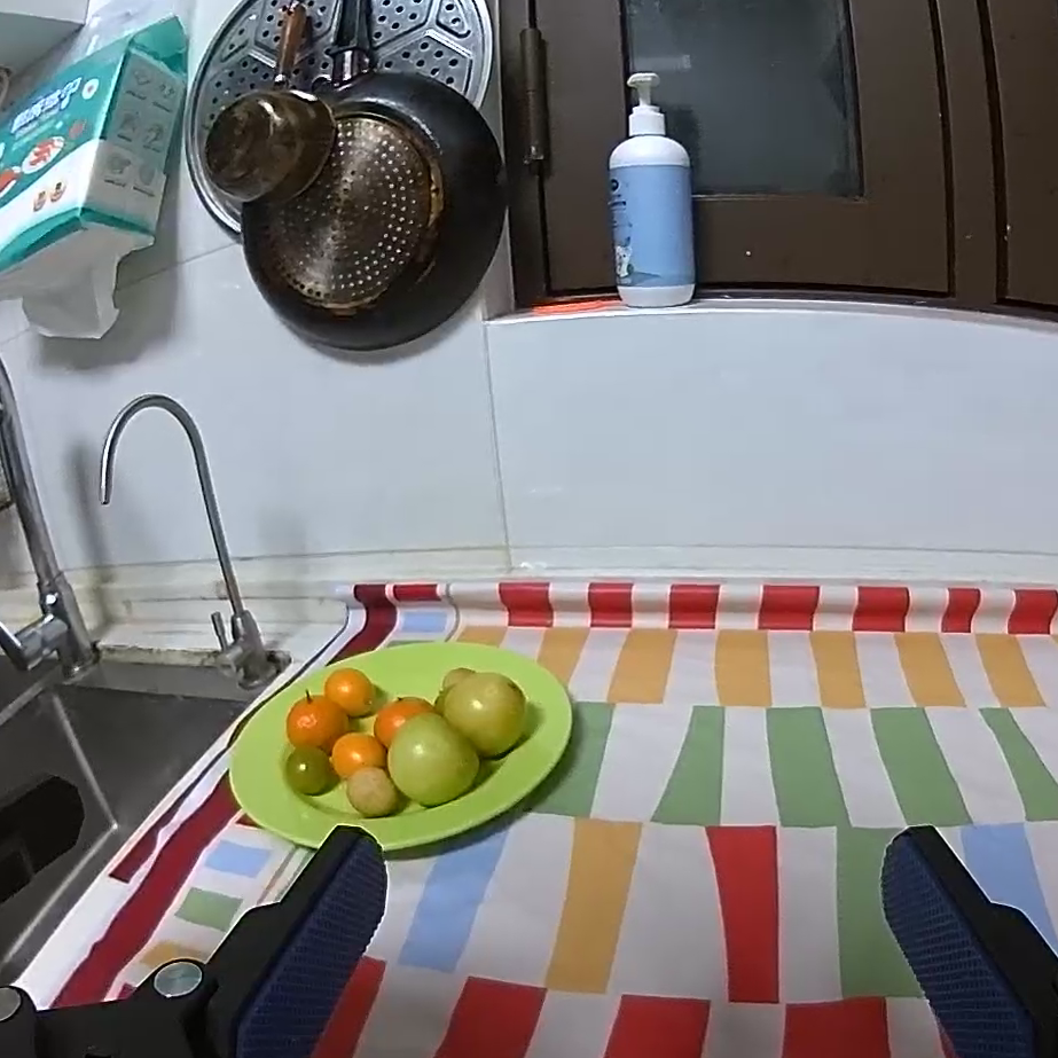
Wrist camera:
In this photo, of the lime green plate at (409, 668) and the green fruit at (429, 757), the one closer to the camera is the green fruit.
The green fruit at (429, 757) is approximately 47 mm in width.
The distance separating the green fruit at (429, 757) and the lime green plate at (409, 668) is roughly 157 mm.
